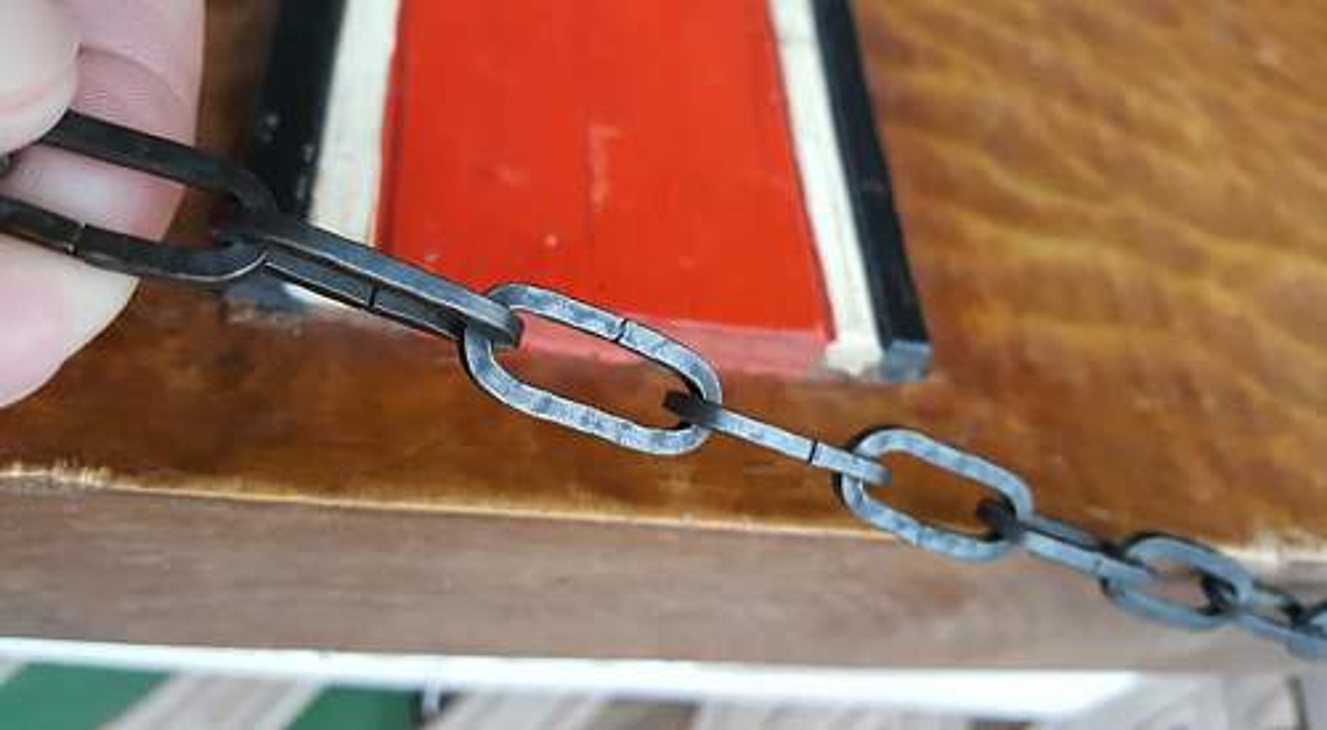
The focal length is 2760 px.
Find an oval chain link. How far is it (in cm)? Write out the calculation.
Pixel: (577, 410)
Endpoints: (465, 330), (720, 402)
Size in the image = sqrt((720 - 465)^2 + (402 - 330)^2) = 265 px
Real size ≈ 2.6 cm
Depth = focal length * real size / size in the image = 2760 * 2.6 / 265 = 27.1 cm
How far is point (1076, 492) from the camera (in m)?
0.345
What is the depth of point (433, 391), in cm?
32.3
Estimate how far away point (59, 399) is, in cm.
30.5
